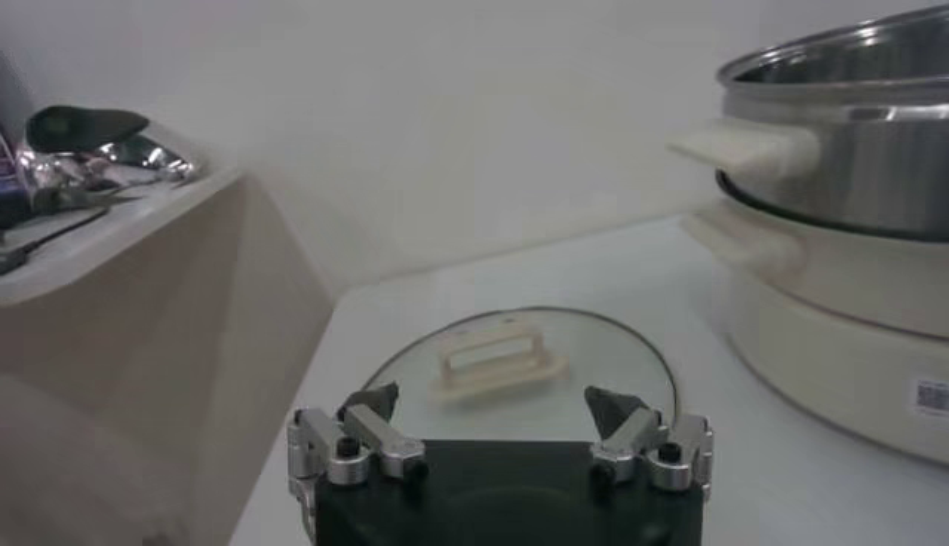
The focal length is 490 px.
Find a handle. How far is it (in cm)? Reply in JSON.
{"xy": [762, 152], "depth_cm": 25.2}
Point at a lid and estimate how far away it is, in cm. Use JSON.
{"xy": [493, 377], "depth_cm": 39.8}
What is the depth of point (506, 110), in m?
0.61
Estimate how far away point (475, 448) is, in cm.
16.0
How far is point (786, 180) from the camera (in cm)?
27.1
